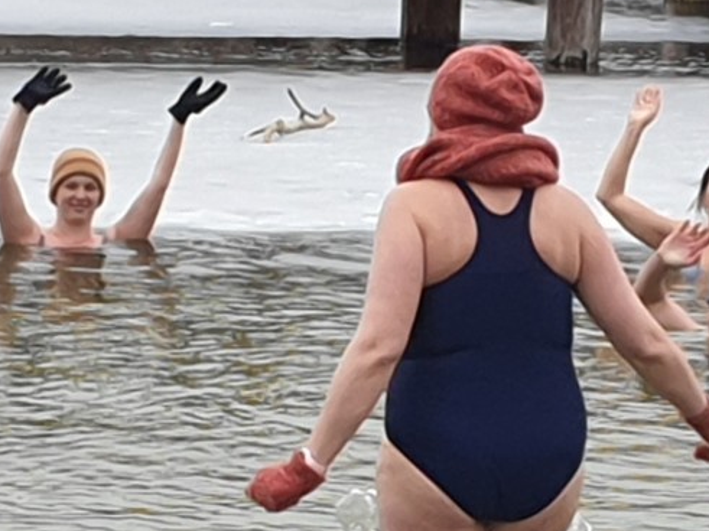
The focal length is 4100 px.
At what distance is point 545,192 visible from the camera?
7.75 meters

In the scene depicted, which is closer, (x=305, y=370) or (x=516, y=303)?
(x=516, y=303)

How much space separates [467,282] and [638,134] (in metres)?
4.54

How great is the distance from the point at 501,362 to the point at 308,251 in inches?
297

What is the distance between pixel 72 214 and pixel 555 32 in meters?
10.2

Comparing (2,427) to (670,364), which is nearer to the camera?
(670,364)

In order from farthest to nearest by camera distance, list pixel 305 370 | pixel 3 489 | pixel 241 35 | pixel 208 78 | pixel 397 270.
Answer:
pixel 241 35 > pixel 208 78 > pixel 305 370 > pixel 3 489 > pixel 397 270

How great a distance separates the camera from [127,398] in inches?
451

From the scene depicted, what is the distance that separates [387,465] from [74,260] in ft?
22.2

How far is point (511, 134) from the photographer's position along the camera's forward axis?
7.70 meters

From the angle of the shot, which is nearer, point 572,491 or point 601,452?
point 572,491

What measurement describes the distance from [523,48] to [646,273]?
14328 millimetres

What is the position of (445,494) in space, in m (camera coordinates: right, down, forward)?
(0.17, 0.43, 7.76)

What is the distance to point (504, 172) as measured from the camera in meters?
7.65

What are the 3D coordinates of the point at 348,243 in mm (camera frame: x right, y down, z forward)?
(-22, -85, 15576)

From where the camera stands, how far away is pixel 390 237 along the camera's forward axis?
7569 millimetres

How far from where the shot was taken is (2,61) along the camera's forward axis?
2466 centimetres

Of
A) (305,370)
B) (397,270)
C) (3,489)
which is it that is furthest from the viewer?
(305,370)

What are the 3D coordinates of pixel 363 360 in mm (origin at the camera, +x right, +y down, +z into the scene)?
(16, 173, 7494)

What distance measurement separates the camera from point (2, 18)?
94.6 feet

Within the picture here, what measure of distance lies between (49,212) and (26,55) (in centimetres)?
916

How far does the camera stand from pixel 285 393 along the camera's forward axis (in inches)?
461

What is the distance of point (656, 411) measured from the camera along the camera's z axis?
1173 centimetres
